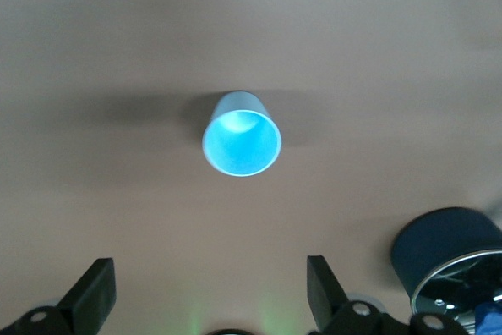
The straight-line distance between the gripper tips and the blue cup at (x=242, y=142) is 9.5 in.
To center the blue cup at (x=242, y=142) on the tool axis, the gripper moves 0.9 in right and 1.2 in up.
